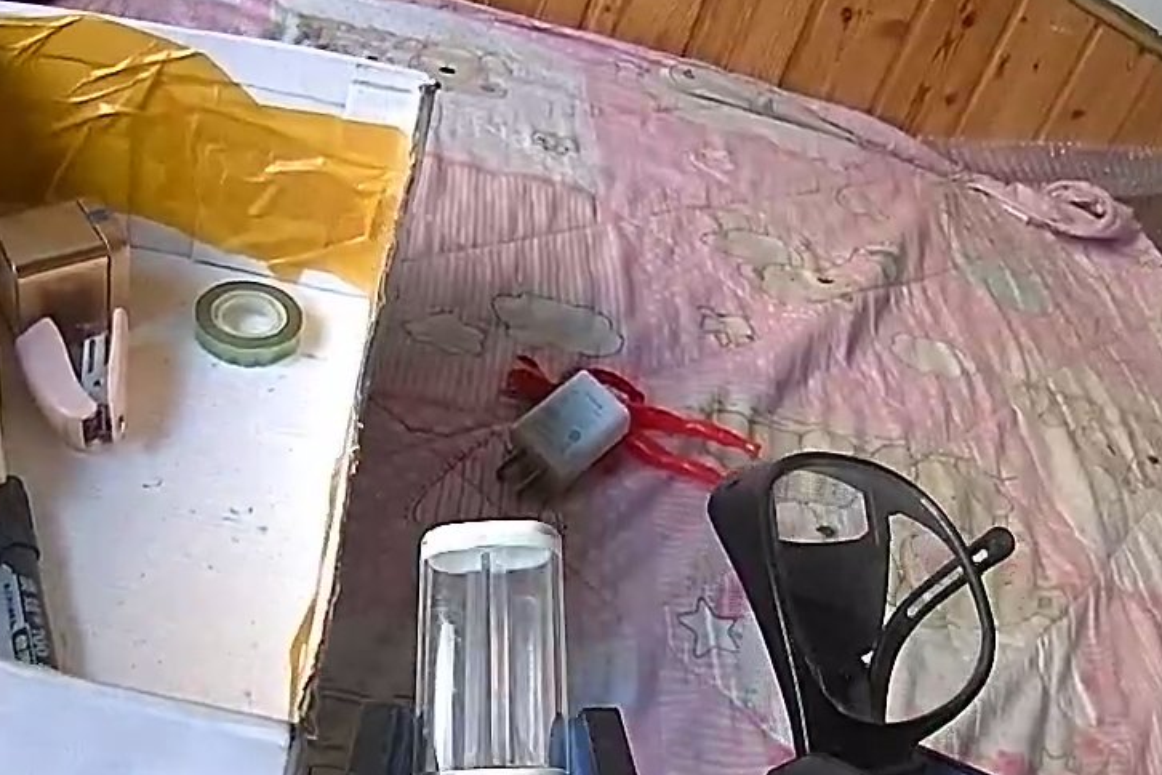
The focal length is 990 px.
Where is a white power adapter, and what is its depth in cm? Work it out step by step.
Location: (580, 425)
Edge pixels: (513, 477), (614, 393)
Size in pixels = sqrt((614 - 513)**2 + (477 - 393)**2) = 131 px
True size ~ 5.6 cm
Depth = focal length * true size / size in pixels = 990 * 5.6 / 131 = 42.3 cm
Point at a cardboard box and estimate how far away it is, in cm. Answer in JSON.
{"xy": [135, 770], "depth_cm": 19.3}
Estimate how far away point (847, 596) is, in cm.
18.2
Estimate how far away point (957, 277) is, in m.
0.685
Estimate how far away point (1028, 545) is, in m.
0.475
